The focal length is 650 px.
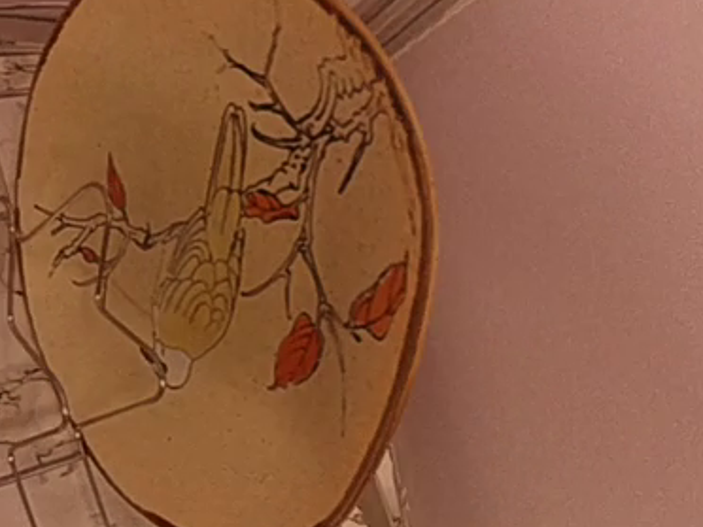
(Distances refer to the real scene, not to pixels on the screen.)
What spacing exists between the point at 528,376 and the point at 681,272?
0.347 feet

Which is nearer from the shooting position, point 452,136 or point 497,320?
point 497,320

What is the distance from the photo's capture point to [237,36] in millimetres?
178

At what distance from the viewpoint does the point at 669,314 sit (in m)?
0.29

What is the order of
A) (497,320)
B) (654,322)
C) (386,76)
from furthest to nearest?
1. (497,320)
2. (654,322)
3. (386,76)

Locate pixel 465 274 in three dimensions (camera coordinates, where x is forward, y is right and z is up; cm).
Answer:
(39.0, 6.9, -0.7)

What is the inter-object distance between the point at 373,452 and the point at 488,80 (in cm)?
27.9

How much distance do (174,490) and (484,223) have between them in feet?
0.79

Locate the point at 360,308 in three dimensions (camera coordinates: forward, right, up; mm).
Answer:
(167, 2, -12)

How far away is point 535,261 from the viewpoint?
0.35 meters

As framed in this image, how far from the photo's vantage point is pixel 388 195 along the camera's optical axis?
15.2 cm

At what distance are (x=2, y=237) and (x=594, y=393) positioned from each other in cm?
30.5

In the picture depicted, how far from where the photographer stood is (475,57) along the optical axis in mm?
383

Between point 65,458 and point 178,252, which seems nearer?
point 178,252

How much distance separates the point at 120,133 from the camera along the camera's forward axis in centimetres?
21.9

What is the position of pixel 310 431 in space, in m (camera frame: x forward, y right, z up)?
(0.179, -0.011, -0.047)

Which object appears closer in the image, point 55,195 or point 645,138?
point 55,195

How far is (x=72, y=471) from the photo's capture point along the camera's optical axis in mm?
260

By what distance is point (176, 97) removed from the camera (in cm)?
20.1

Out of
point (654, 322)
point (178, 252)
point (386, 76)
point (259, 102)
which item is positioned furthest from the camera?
point (654, 322)

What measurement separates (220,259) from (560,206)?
212 millimetres

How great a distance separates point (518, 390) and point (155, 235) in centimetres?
22.9

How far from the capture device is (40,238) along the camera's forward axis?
0.25 m
